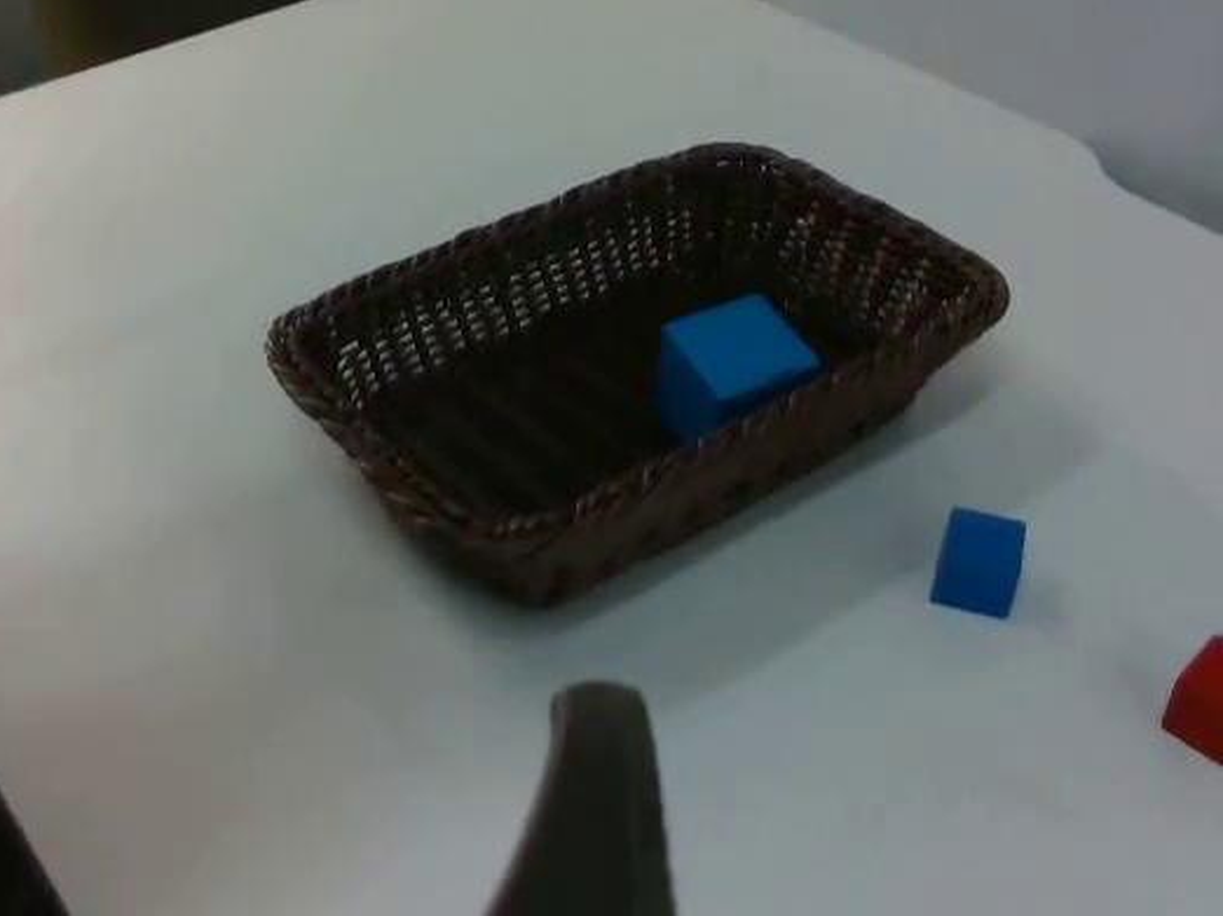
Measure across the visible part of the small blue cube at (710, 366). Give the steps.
Real size ~ 6.5 cm
Edge pixels: (656, 396), (788, 325)
Size in the image = sqrt((788 - 656)**2 + (396 - 325)**2) = 150 px
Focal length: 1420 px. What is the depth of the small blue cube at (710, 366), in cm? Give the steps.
Depth = focal length * real size / size in the image = 1420 * 6.5 / 150 = 61.5 cm
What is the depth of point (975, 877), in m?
0.479
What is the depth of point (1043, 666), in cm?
54.9
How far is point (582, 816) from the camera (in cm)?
9.3
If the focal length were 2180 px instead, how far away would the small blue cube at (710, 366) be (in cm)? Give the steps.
Depth = focal length * real size / size in the image = 2180 * 6.5 / 150 = 94.5 cm
